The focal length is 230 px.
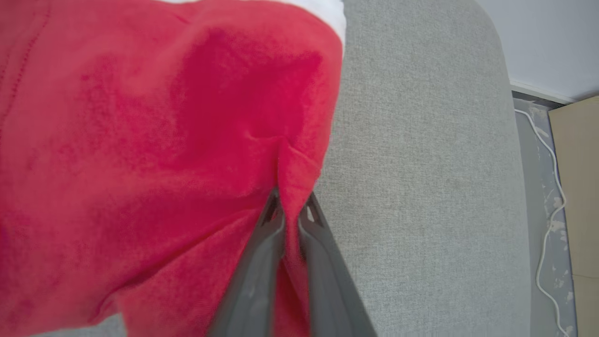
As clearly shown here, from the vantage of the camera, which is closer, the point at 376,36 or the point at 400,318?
the point at 400,318

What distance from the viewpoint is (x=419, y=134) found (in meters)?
0.18

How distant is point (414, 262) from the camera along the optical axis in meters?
0.17

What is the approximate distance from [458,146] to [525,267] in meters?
0.13

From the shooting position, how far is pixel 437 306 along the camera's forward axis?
167 millimetres

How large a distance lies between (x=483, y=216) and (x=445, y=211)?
0.146ft

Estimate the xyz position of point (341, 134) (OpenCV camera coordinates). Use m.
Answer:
(0.030, -0.023, 0.163)

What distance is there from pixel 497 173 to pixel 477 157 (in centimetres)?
3.0

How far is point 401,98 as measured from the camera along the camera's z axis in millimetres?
185

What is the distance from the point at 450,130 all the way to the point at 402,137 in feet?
0.18

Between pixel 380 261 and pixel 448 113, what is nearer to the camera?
pixel 380 261

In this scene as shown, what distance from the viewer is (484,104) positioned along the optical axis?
0.22 meters

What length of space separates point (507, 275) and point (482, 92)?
0.558 feet

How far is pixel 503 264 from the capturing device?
19.2 cm

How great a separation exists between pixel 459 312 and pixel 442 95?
0.18 metres

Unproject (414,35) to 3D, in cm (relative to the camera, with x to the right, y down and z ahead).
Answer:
(10.5, -11.8, 20.5)

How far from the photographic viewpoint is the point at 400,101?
0.18 m

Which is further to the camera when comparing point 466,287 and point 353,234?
point 466,287

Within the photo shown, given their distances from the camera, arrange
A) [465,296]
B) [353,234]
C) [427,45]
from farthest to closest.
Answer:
[427,45], [465,296], [353,234]

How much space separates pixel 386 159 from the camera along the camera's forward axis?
17.1cm

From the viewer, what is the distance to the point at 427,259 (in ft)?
0.56

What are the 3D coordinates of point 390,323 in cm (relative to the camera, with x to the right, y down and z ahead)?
(6.3, 10.8, 15.5)

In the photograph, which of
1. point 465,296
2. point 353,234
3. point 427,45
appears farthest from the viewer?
point 427,45
